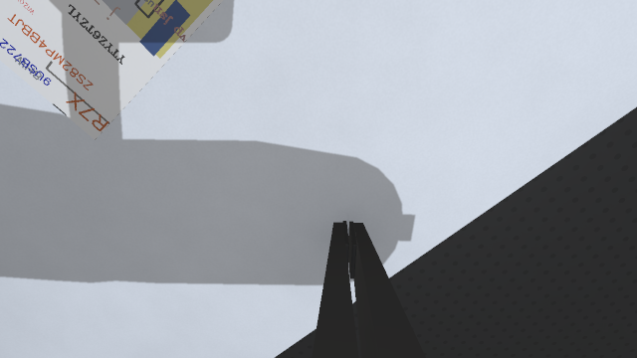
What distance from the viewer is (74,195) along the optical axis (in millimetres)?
121

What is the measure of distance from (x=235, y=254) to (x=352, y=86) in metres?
0.083

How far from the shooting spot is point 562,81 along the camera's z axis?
4.01 inches

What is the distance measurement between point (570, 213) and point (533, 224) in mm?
99

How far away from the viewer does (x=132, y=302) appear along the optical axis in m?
0.145

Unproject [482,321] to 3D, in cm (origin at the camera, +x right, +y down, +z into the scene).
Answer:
(55.4, 48.3, 105.5)

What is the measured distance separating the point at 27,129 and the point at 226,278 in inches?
3.62

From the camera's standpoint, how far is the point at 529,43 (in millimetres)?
97

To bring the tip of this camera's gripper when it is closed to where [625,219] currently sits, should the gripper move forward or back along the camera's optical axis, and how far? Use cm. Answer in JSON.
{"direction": "forward", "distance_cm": 75.3}

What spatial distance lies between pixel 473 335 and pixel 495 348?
112mm

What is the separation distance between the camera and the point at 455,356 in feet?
3.706

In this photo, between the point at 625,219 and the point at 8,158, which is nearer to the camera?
the point at 8,158

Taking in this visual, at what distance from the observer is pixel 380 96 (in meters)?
0.104

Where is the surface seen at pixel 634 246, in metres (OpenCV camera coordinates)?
(0.932, 0.198, 0.919)

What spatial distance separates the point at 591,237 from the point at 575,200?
0.150 metres

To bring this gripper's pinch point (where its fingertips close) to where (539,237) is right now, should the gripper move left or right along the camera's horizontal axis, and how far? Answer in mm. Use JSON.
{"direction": "right", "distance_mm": 634}

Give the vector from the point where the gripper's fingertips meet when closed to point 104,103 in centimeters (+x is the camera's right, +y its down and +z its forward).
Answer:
(-8.5, -4.9, -2.2)

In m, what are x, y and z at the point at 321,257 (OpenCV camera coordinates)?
(0.001, 0.033, 0.133)

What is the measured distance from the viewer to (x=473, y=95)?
10.4 cm

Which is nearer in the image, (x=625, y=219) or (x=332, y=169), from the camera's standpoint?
(x=332, y=169)

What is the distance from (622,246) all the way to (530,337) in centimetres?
42.2

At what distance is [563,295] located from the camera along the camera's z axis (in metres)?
1.003

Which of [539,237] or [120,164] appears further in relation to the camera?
[539,237]

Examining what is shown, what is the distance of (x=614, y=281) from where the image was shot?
97.7 centimetres

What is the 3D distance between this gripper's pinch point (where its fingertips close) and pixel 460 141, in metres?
0.056
